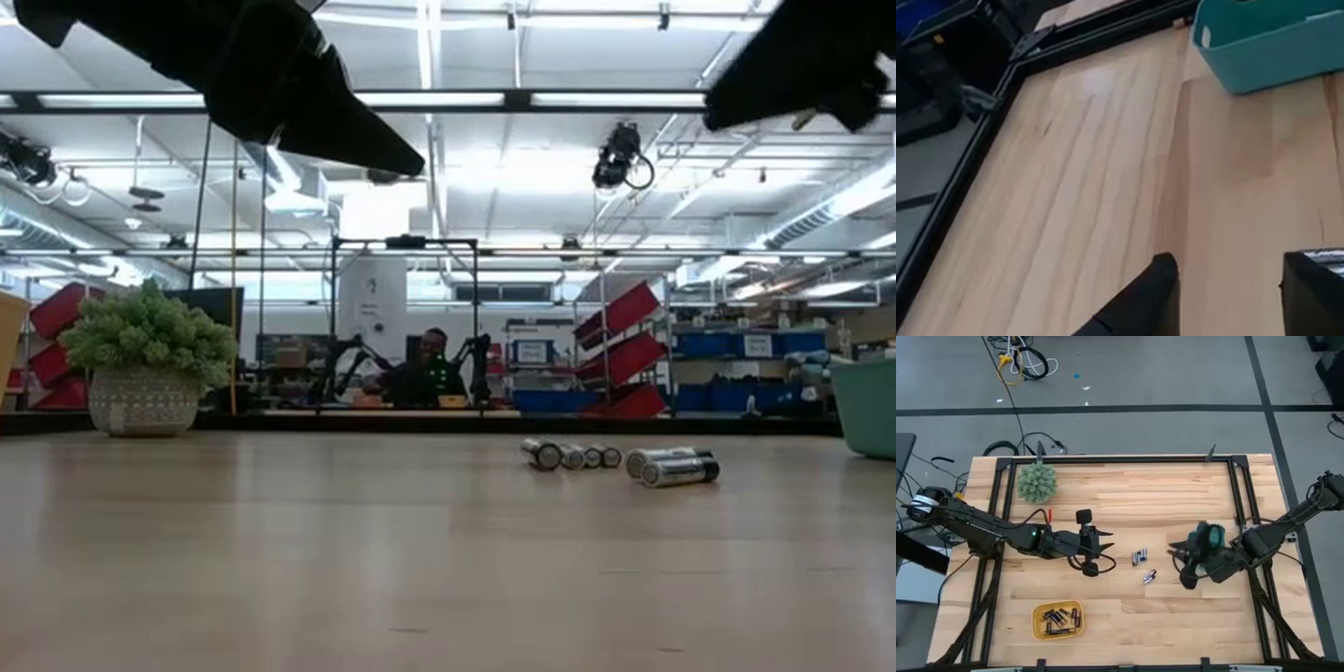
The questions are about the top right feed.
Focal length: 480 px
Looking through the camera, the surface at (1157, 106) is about 48 cm away.
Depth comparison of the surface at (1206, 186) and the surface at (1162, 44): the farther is the surface at (1162, 44).
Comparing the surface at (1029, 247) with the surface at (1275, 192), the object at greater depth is the surface at (1029, 247).
